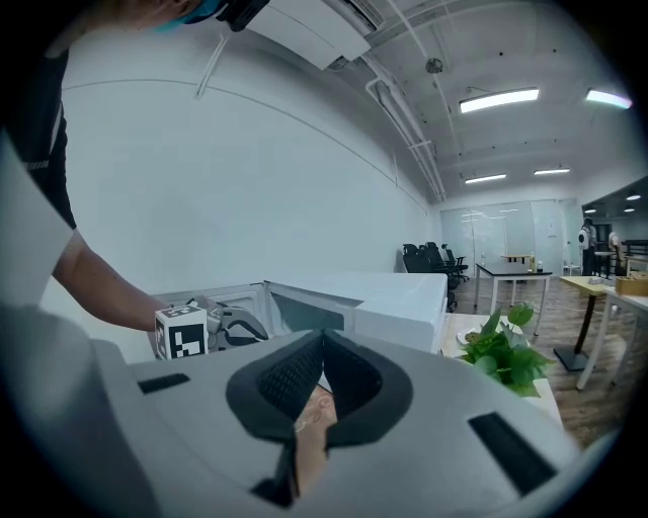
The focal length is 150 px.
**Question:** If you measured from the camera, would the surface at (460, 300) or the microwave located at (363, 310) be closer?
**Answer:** the microwave located at (363, 310)

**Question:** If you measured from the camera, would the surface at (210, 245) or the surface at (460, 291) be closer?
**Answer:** the surface at (210, 245)

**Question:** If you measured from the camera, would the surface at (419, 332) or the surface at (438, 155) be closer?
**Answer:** the surface at (419, 332)

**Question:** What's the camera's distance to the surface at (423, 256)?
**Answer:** 8.0 feet

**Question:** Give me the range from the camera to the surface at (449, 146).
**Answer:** 8.7 feet

